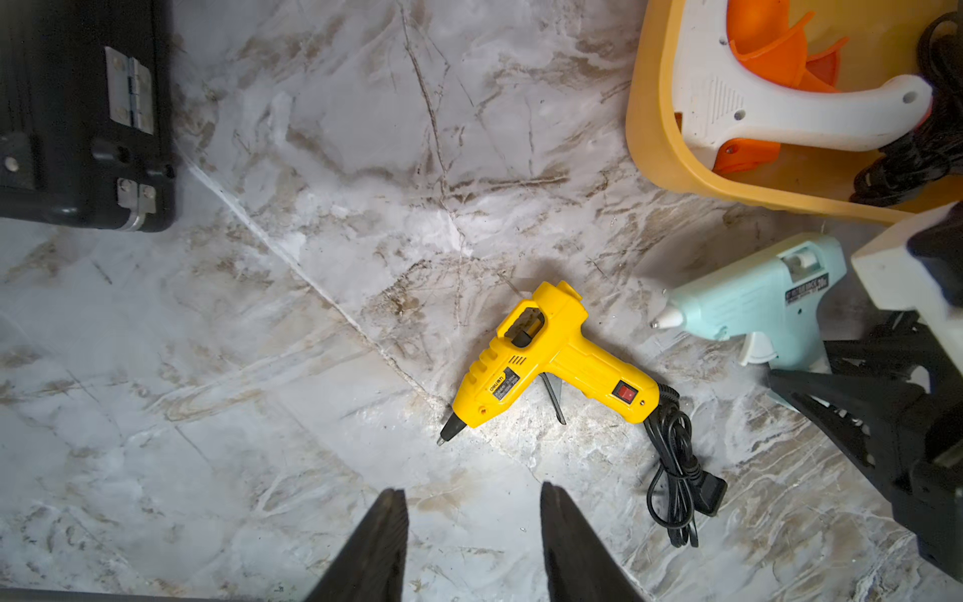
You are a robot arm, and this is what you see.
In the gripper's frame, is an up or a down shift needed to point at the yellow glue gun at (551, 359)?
down

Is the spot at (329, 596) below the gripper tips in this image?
yes

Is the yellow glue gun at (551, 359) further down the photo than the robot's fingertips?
no

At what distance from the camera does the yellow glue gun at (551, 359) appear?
about 21.8 cm

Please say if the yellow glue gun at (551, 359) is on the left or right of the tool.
right

